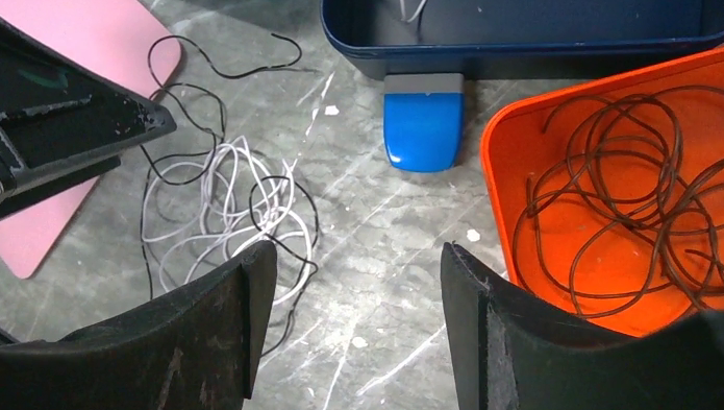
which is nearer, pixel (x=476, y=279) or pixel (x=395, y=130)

Pixel (x=476, y=279).

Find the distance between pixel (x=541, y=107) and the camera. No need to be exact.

226 mm.

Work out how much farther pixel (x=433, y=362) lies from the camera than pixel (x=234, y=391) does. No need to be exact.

158 mm.

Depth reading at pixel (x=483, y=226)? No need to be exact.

255 mm.

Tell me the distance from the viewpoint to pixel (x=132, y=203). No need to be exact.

316 mm.

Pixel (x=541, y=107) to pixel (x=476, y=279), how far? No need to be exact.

152 mm.

